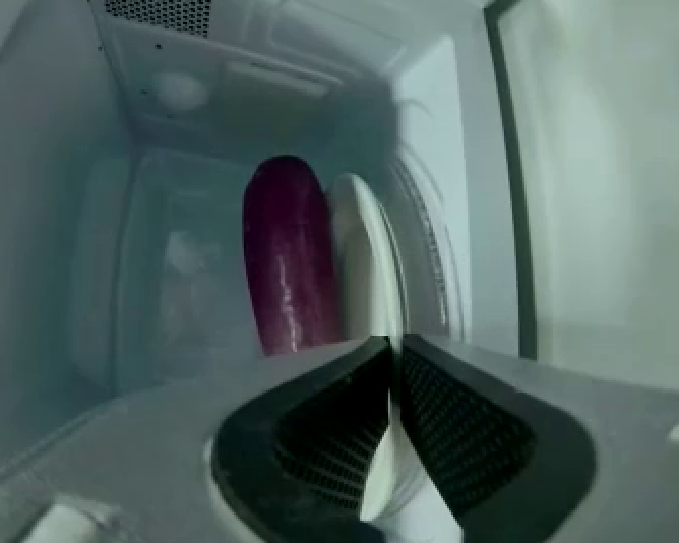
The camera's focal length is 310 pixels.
Query: Which is further into the scene, pixel column 409, row 127 or pixel column 208, row 116? Answer in a sentence.
Result: Pixel column 208, row 116 lies farther out.
Query: Which is further into the scene, pixel column 570, row 66 or pixel column 275, row 98? Answer in a sentence.
Result: Pixel column 275, row 98 lies farther out.
Query: Which is further into the scene, pixel column 381, row 29 or pixel column 612, row 141? Answer in a sentence.
Result: Pixel column 381, row 29 lies farther out.
Query: I'd like to know the distance between pixel column 612, row 141 and pixel column 381, row 29. In cm, please. Tell me briefly.
Result: Approximately 12.5 cm.
